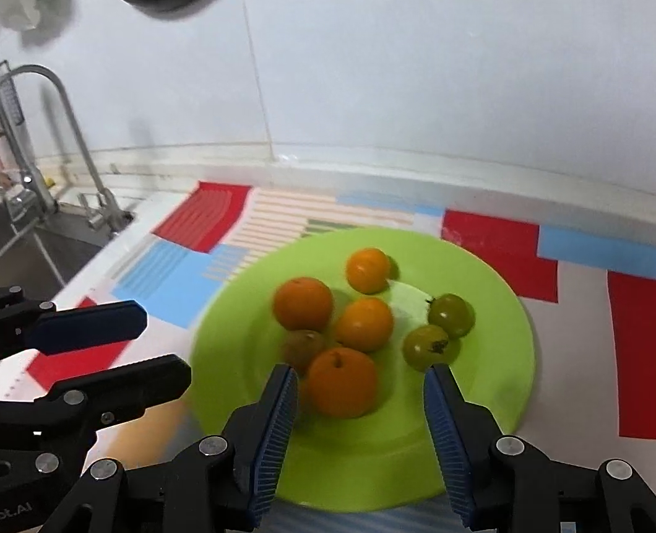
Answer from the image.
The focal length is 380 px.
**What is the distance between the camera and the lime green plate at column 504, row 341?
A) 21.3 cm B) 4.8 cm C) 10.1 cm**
A) 21.3 cm

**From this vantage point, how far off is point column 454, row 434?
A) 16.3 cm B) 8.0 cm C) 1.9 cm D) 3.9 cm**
B) 8.0 cm

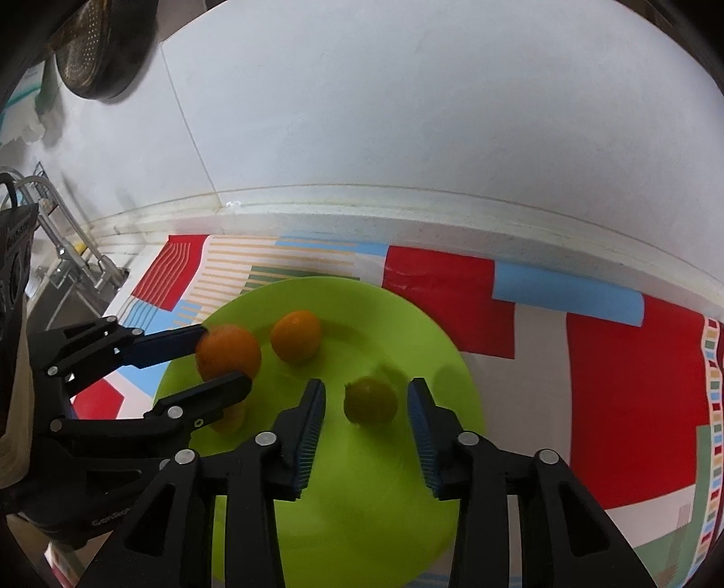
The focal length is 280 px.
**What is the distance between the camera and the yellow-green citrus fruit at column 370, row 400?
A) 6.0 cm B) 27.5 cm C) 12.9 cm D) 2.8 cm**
C) 12.9 cm

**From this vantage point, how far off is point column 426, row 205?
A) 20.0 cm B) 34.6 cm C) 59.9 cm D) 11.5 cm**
A) 20.0 cm

